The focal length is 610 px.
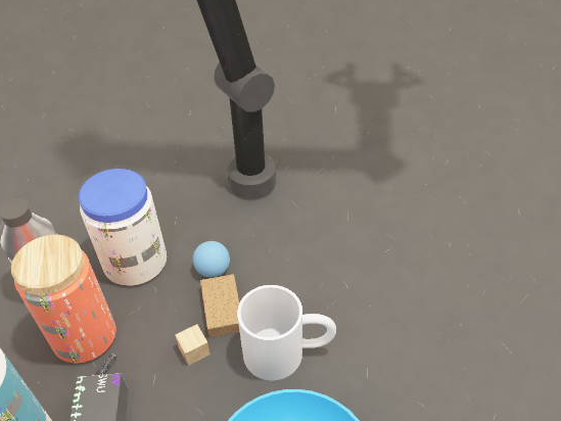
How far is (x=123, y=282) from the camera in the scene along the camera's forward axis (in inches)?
29.51

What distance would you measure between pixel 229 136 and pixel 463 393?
515 millimetres

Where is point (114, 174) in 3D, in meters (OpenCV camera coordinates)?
(-0.190, -0.042, 0.706)

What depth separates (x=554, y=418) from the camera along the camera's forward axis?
629 mm

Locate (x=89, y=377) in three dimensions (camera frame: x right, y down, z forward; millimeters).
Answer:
(-198, 174, 635)

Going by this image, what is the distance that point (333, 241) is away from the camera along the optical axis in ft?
2.627

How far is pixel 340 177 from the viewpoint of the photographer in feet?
2.897

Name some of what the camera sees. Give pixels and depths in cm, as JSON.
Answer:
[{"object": "jar", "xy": [123, 226], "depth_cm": 67.7}, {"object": "cube", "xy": [192, 344], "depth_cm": 67.0}]

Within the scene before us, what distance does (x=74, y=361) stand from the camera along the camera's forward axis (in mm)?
679

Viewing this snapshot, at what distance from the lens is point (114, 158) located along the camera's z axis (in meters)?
0.921

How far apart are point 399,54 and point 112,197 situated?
2.081 ft

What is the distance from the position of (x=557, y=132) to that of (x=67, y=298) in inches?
29.71

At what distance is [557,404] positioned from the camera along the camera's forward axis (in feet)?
2.098

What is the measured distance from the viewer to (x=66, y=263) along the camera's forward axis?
1.969ft

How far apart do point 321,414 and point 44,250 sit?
321mm

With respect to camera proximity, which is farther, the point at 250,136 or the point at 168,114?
the point at 168,114
